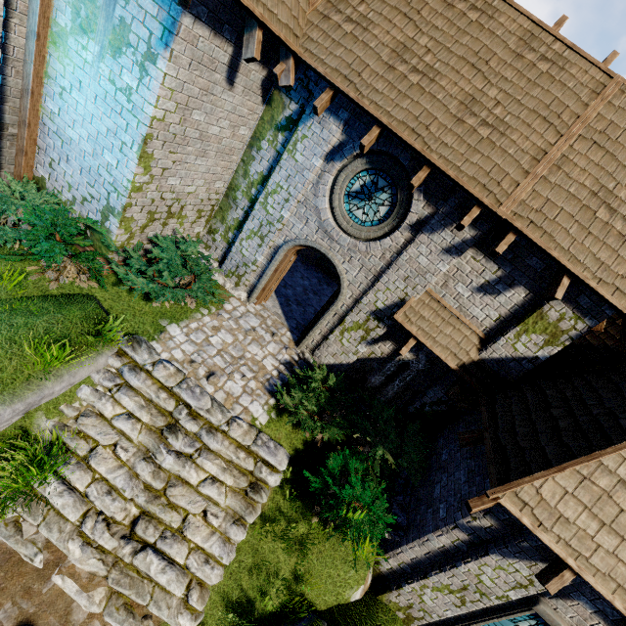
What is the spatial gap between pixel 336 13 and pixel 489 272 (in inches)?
256

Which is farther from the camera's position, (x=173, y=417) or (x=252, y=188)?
(x=252, y=188)

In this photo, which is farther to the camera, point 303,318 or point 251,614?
point 303,318

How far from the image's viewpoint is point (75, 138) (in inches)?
257

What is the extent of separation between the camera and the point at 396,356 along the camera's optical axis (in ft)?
27.3

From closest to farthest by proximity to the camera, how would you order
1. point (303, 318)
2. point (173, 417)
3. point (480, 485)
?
point (480, 485), point (173, 417), point (303, 318)

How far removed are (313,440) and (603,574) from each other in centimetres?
526

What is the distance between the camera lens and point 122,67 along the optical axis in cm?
556

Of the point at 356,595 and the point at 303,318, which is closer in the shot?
the point at 356,595

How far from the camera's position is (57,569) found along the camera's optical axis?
5.19 m

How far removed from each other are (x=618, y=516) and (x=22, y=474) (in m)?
9.43

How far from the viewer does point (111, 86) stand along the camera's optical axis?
5.78 meters

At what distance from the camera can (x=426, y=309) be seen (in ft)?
24.8

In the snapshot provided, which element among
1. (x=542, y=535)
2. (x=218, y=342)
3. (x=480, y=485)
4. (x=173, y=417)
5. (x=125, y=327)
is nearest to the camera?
(x=542, y=535)

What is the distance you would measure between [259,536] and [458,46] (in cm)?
1097

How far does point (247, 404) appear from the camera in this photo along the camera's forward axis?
7.35m

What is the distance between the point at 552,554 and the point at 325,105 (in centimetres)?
923

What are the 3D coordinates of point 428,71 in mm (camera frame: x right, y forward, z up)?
(2395, 6469, 4983)

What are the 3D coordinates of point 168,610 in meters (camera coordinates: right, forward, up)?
(-2.51, 5.45, -5.19)

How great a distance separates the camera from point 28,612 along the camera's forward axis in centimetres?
480

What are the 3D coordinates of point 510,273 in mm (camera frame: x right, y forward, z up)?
(4287, 6809, 862)

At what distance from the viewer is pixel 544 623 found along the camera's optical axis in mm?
5879

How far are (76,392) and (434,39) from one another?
1030 cm
